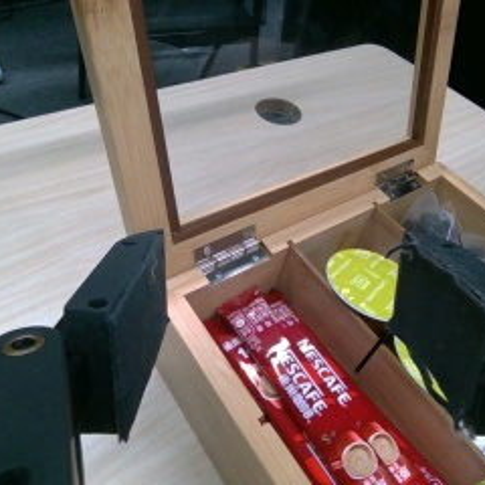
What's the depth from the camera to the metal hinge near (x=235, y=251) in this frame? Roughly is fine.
23 cm
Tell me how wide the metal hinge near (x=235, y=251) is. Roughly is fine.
2 cm
